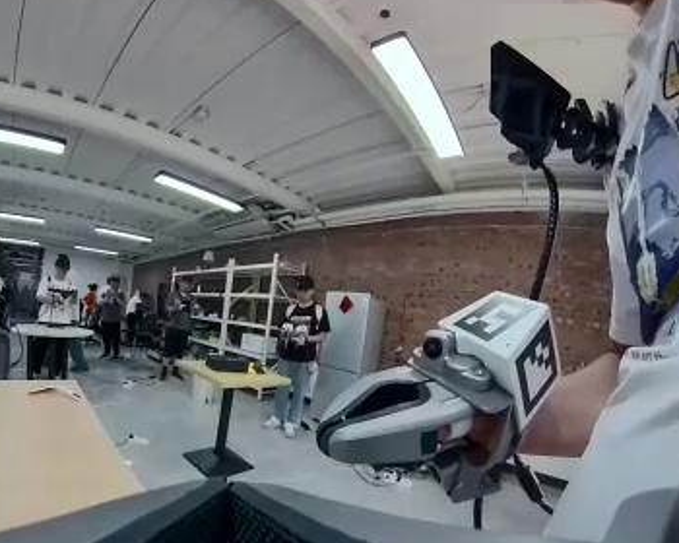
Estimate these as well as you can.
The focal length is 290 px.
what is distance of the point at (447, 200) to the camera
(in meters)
About 3.354 meters
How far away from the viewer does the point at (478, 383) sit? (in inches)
About 8.1 inches
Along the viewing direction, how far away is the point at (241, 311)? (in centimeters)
About 448.0 centimeters
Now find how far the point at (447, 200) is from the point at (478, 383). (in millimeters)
About 3425 millimeters
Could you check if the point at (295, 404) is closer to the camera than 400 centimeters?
Yes
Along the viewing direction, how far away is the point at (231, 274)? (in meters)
About 4.333 meters
